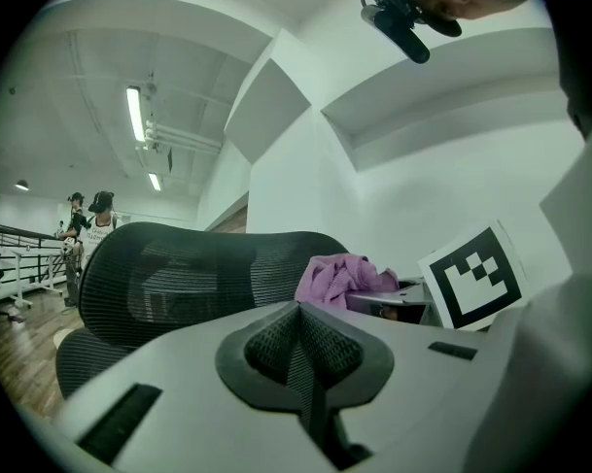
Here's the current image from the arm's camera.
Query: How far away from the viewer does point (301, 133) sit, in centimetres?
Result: 37.7 cm
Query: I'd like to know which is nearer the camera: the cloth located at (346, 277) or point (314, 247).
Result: the cloth located at (346, 277)
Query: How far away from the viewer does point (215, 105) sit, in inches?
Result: 60.3 in
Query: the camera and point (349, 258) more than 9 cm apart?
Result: yes
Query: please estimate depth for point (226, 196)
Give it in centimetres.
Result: 128.0 cm
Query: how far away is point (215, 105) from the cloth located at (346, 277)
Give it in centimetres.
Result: 269.4 cm
